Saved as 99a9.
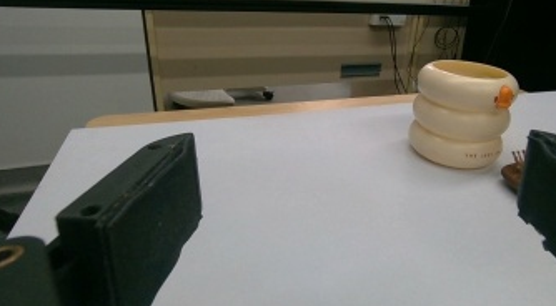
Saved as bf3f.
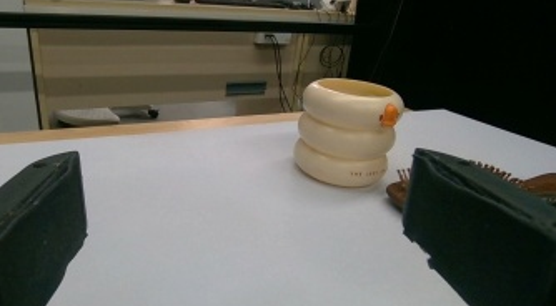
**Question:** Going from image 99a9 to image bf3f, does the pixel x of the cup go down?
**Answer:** yes

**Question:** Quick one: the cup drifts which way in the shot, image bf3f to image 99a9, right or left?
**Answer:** right

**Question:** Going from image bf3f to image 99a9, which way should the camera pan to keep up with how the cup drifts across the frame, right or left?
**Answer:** right

